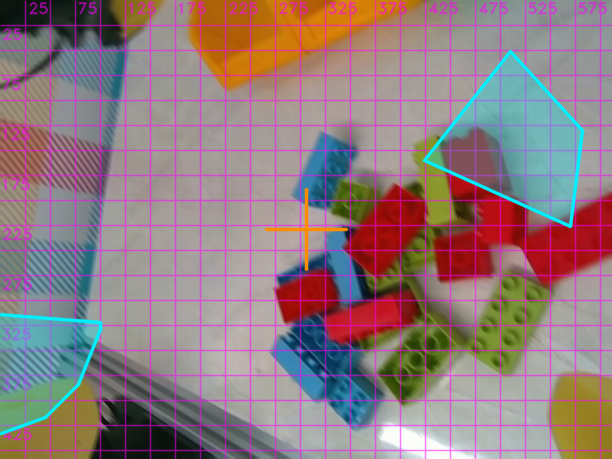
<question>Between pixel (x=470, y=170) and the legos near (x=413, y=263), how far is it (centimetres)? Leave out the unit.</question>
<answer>8.4</answer>
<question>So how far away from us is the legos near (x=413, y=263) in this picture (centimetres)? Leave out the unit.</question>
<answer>35.0</answer>
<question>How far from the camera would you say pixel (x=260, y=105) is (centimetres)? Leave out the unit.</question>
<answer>50.7</answer>
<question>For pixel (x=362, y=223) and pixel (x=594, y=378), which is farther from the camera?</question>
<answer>pixel (x=362, y=223)</answer>
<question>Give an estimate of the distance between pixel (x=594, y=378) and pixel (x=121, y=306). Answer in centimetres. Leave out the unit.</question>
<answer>66.0</answer>
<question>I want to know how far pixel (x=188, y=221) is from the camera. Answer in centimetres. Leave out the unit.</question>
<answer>57.2</answer>
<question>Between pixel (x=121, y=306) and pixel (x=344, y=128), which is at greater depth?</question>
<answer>pixel (x=121, y=306)</answer>
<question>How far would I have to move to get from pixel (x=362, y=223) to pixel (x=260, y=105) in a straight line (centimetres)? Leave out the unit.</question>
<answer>22.9</answer>
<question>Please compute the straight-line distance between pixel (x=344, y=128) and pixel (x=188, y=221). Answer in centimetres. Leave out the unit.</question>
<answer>25.0</answer>
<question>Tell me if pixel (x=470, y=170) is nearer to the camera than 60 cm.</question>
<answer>Yep.</answer>
